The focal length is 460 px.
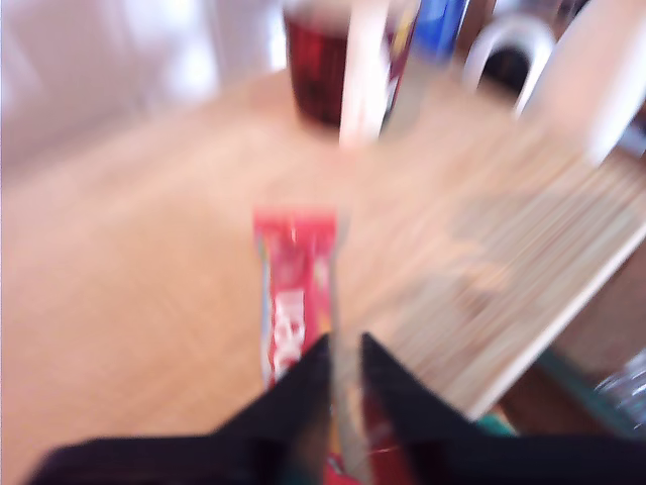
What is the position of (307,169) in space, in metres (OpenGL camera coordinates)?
(-0.021, 0.063, -0.350)

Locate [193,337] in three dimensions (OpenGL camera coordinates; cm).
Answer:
(-8.1, -5.0, -26.4)

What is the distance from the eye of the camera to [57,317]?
0.272 metres

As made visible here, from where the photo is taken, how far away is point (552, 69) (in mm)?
348

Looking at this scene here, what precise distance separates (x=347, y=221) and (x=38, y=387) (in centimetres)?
20.5

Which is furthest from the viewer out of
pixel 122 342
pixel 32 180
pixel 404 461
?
pixel 32 180

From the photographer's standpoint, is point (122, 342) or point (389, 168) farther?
point (389, 168)

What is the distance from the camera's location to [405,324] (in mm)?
268

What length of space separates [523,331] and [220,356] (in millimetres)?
174

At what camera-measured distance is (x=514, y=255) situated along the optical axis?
0.300 meters

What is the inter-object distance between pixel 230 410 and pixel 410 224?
16.6cm

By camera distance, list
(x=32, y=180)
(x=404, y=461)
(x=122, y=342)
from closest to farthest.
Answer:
(x=404, y=461), (x=122, y=342), (x=32, y=180)

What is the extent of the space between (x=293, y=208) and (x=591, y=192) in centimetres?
21.6

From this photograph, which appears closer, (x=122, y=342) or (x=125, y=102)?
(x=122, y=342)

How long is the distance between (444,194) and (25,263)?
28.7 centimetres

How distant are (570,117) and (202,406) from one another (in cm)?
31.8

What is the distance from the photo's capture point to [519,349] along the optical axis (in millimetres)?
258

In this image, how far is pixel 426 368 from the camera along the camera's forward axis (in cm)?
25.1

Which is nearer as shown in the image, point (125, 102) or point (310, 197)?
point (310, 197)

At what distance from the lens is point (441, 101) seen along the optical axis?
40.3cm

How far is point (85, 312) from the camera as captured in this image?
0.274 m

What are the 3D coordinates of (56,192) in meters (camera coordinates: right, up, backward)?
(-0.204, 0.043, -0.336)

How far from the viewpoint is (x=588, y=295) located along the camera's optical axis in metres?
0.283
